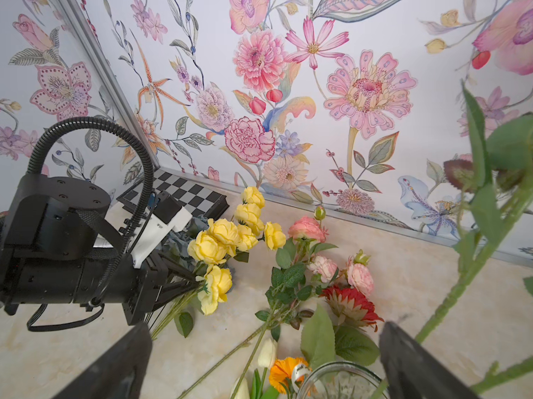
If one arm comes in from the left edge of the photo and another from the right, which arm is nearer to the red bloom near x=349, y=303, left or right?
right
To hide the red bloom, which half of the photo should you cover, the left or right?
right
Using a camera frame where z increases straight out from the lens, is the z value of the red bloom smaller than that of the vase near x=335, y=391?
no
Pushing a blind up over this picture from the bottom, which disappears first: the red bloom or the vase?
the vase
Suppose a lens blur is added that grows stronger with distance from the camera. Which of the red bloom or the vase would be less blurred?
the vase
